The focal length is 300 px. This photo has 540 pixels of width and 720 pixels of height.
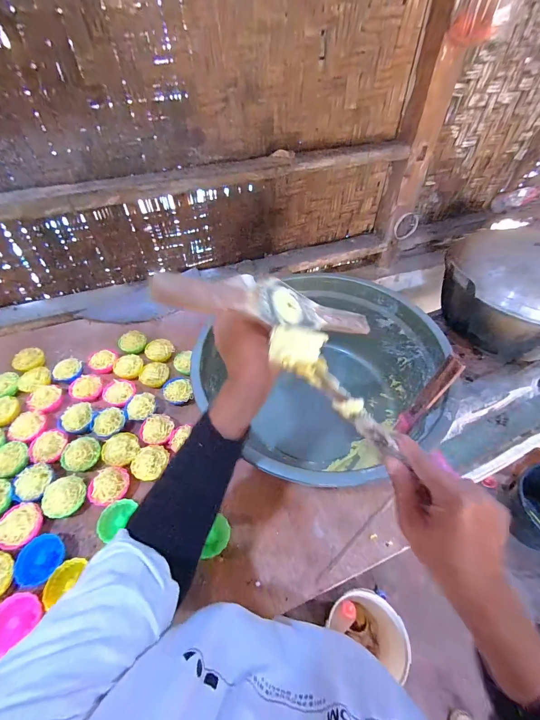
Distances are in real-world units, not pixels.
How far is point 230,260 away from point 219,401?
751 mm

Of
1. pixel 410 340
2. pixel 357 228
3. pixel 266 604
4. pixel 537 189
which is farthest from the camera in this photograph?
pixel 537 189

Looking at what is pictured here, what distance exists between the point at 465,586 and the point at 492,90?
4.028ft

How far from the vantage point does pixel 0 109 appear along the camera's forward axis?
62.5 centimetres

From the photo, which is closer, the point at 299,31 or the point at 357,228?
the point at 299,31

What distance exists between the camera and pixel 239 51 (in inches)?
25.71

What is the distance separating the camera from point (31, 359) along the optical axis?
2.162 feet

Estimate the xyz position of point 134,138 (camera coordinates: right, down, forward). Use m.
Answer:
(-0.315, -0.517, 0.705)

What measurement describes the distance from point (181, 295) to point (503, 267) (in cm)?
86.3

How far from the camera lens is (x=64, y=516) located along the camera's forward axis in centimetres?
46.3

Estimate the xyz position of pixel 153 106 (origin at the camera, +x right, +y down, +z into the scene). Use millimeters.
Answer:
(-263, -572, 682)

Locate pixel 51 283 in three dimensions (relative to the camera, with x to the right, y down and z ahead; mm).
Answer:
(-618, -217, 856)

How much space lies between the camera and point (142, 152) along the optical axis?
72.4 centimetres

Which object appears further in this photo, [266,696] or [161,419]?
[161,419]

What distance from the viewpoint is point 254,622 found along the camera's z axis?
0.293 metres

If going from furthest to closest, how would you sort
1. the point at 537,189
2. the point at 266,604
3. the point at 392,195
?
the point at 537,189 > the point at 392,195 > the point at 266,604

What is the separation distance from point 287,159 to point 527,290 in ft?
2.198

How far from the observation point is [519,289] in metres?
0.736

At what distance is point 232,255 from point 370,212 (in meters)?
0.507

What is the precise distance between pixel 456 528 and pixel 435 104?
38.79 inches

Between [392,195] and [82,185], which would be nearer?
[82,185]

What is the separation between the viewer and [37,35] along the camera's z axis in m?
0.569

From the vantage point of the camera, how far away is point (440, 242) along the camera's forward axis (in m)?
1.120
